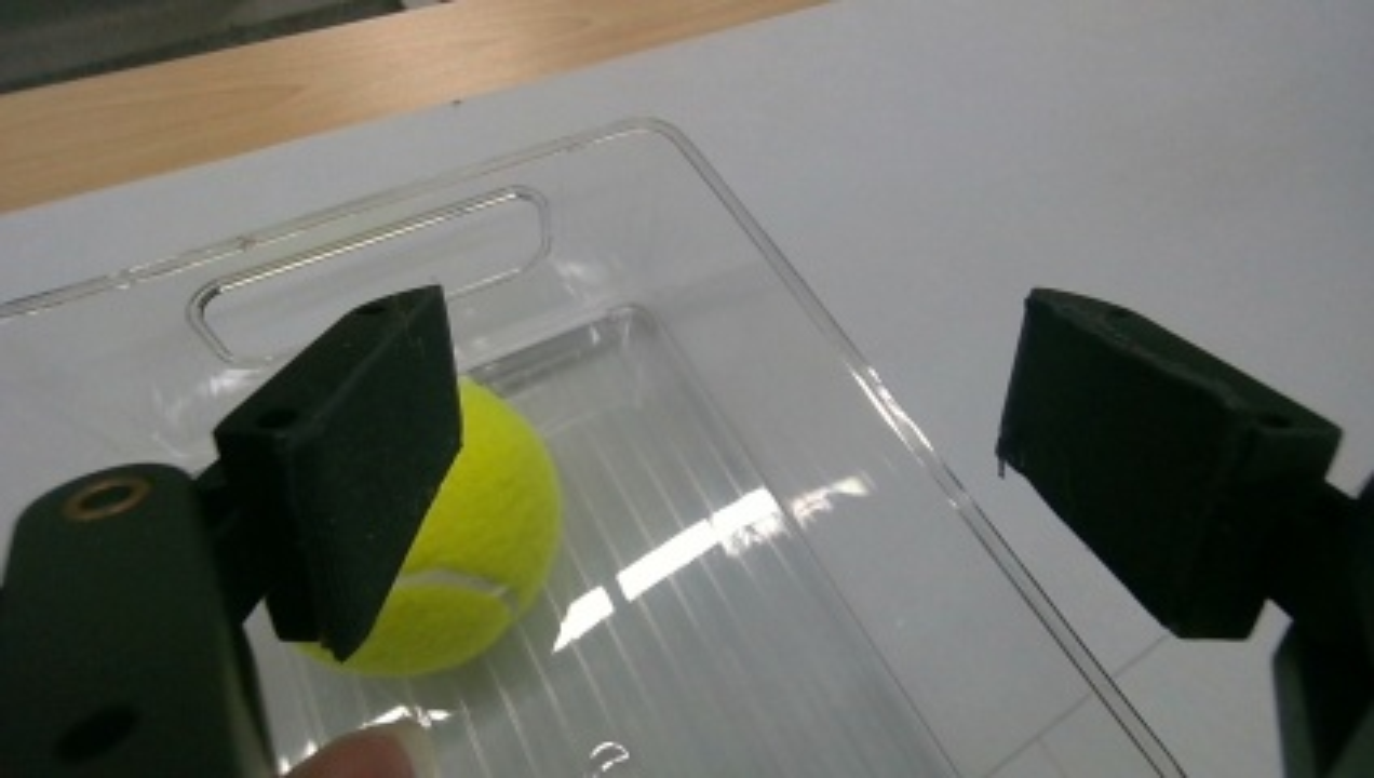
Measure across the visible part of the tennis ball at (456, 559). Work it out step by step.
Actual span ~ 6.4 cm
Endpoints: (392, 671), (534, 428)
Apparent span = sqrt((534 - 392)**2 + (671 - 428)**2) = 281 px
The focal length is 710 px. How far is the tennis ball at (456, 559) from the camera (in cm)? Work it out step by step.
Distance = focal length * actual span / apparent span = 710 * 6.4 / 281 = 16.2 cm
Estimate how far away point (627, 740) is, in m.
0.170
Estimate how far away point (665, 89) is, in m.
0.307
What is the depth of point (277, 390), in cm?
7.4
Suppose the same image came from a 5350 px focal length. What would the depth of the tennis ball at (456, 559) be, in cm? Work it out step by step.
Distance = focal length * actual span / apparent span = 5350 * 6.4 / 281 = 121.9 cm
